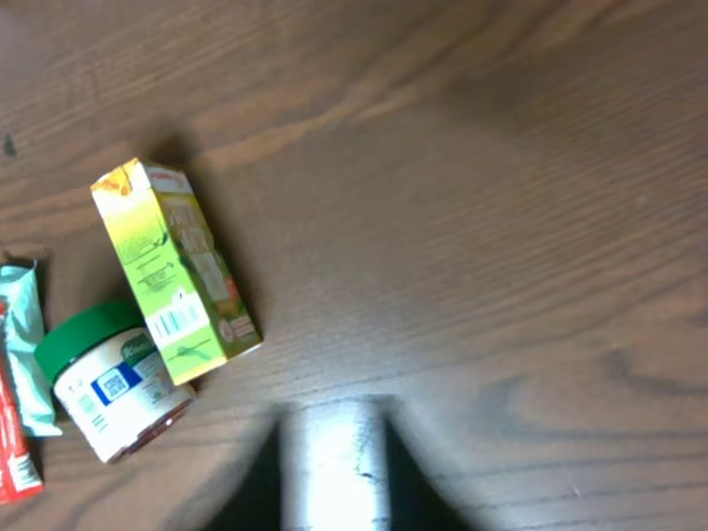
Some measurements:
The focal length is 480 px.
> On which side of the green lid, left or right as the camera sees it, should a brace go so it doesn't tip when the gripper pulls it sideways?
right
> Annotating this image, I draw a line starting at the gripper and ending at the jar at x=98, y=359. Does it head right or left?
left
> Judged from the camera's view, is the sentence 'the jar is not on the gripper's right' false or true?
true
